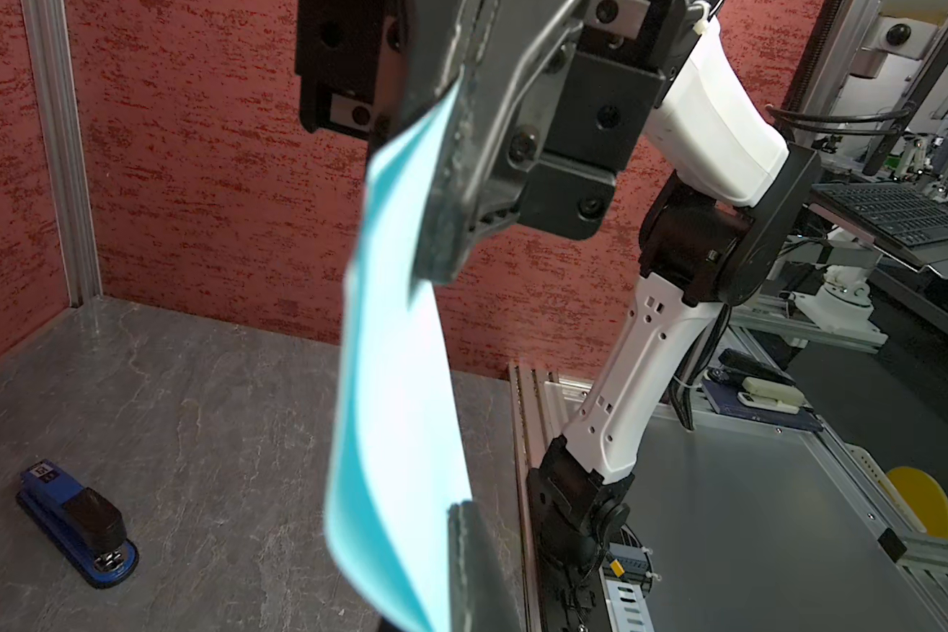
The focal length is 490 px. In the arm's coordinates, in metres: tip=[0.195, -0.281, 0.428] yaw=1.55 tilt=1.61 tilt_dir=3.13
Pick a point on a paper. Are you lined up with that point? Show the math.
Paper: pixel (388, 554)
Spot straight below the gripper: (448, 527)
Error right in the picture ≈ -0.012 m
Error up in the picture ≈ -0.024 m
Picture right, in the arm's axes = (cos(yaw), sin(yaw)) = (cos(1.55), sin(1.55)) = (0.021, 1.000)
Picture up, in the arm's axes = (-sin(yaw), cos(yaw)) = (-1.000, 0.021)
Move = error right × picture right + error up × picture up = -0.012 × (0.021, 1.000) + (-0.024) × (-1.000, 0.021) = (0.024, -0.013) m
Goal = tip + move = (0.195, -0.281) + (0.024, -0.013) = (0.219, -0.294) m
Length of the move = √(0.024² + (-0.013)²) = 0.027 m
Lined up (within 0.02 m)? 0.027 ≥ 0.02, so no
